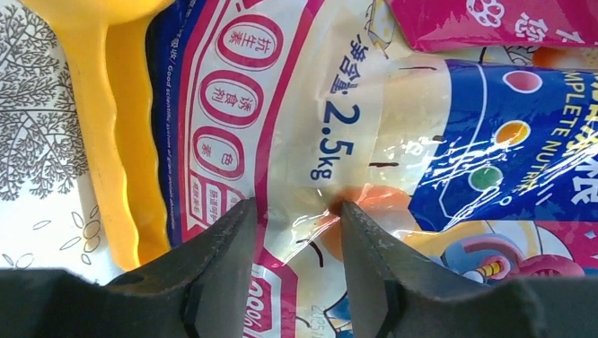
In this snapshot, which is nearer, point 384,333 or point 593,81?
point 384,333

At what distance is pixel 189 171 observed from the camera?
157mm

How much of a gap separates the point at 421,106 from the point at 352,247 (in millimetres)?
52

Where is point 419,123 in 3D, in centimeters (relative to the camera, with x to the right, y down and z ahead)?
(4.0, -1.5, 12.7)

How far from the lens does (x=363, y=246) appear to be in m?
0.10

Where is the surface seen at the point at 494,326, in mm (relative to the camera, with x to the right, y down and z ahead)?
(18, 15, 36)

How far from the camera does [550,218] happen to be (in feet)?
0.51

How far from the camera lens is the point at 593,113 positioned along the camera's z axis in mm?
131

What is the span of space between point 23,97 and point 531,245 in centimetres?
20.0

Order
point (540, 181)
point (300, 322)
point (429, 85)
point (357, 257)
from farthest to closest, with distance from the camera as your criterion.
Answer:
point (300, 322) → point (540, 181) → point (429, 85) → point (357, 257)

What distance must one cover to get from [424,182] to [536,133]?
0.137 feet

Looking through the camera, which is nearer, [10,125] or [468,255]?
[10,125]

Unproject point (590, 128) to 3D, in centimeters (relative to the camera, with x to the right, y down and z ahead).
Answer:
(10.3, -1.4, 13.4)

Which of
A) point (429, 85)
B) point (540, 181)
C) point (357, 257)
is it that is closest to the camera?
point (357, 257)

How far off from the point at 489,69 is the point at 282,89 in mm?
71

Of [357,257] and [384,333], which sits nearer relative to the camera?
[384,333]

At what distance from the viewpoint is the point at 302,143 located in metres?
0.14

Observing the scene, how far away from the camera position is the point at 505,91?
12.7 centimetres

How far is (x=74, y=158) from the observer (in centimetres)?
15.9

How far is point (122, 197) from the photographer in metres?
0.16

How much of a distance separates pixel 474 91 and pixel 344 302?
100mm

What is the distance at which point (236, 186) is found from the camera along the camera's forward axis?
5.85 inches

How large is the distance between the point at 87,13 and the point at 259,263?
0.11 metres
